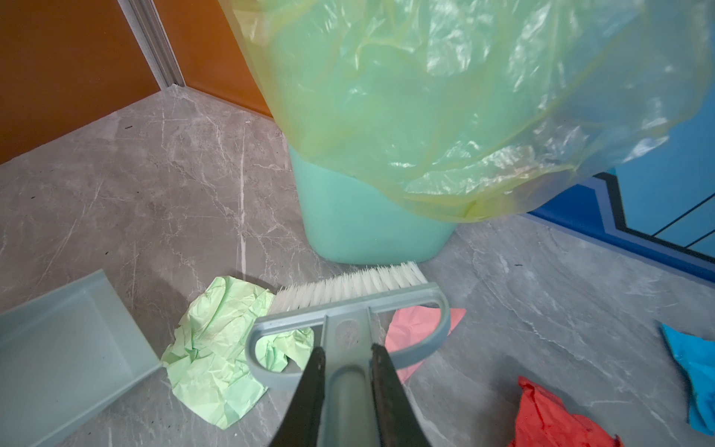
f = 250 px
Depth-wise, how much farther is the point at (577, 274) than the point at (348, 121)? No need to be exact. Write numbers in words.
Nineteen centimetres.

Taking depth into account, what's the distance between the point at (639, 306) and the point at (577, 274)? No need to be exact. Write numbers in words.
Seven centimetres.

Nearer to camera: the point at (593, 427), or the point at (95, 175)?
The point at (593, 427).

What's the camera depth reading for the point at (411, 44)? No need to be exact. Write numbers in words.
Ten centimetres.

Let me check the distance from the point at (411, 44) to the point at (348, 121). No need to be exact. Write numbers in words.
Four centimetres.

How far do you reckon the point at (95, 175) is from the point at (429, 322)? No need to be exact. Write numbers in words.
Fifty-one centimetres.

Could you estimate how far the point at (639, 306) is from the camera? No need to be exact. Write numbers in words.
Thirty centimetres.

